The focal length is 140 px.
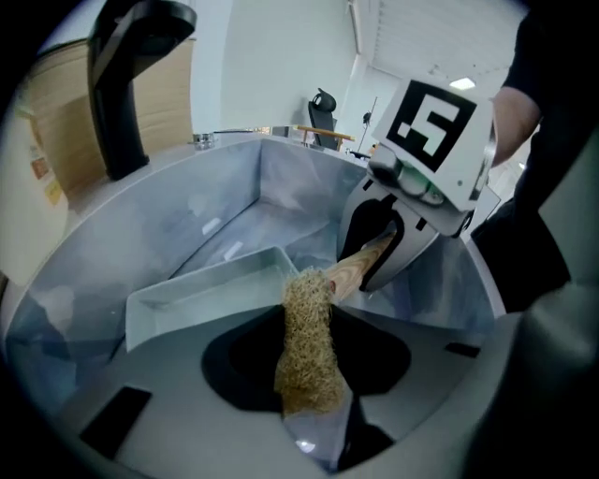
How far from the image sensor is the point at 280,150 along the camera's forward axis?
229 millimetres

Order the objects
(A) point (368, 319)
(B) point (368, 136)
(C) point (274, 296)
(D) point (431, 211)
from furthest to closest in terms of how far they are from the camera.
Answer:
(B) point (368, 136), (C) point (274, 296), (D) point (431, 211), (A) point (368, 319)

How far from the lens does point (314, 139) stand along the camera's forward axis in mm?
1030

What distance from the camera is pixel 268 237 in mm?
238

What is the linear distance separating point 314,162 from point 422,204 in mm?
183

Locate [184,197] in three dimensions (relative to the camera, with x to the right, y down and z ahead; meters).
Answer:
(-0.141, -0.048, 0.137)

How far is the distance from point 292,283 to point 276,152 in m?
0.23

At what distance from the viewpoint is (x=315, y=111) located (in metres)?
0.88

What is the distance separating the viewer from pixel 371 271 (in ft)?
0.45

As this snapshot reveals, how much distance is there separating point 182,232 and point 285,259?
141mm

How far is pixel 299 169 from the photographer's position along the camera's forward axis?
24.2 cm

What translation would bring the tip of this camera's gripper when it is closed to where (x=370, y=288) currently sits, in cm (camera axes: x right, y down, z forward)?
(6.5, 0.2, 2.9)

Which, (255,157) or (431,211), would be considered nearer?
(431,211)

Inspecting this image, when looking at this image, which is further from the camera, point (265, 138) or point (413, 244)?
point (265, 138)

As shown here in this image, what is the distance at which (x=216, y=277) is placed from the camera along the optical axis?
5.89 inches

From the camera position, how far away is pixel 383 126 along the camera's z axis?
0.289ft

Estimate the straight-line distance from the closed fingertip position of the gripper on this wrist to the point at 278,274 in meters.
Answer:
0.09

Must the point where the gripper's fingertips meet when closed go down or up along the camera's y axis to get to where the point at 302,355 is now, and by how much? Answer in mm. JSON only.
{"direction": "down", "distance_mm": 20}

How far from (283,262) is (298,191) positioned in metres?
0.16

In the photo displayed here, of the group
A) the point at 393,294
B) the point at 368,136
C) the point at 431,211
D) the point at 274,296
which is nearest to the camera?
the point at 431,211

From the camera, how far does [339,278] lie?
14.9 cm

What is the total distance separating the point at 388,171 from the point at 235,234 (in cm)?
23.2

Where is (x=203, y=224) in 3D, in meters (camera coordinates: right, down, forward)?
(-0.146, -0.020, 0.184)

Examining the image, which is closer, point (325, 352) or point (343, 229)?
point (325, 352)

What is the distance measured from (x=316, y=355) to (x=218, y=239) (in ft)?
0.71

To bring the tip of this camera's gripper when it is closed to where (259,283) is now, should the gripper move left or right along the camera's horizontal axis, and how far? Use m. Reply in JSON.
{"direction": "left", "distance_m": 0.064}

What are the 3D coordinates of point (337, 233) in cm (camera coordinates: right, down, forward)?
(6.8, -0.8, 26.8)
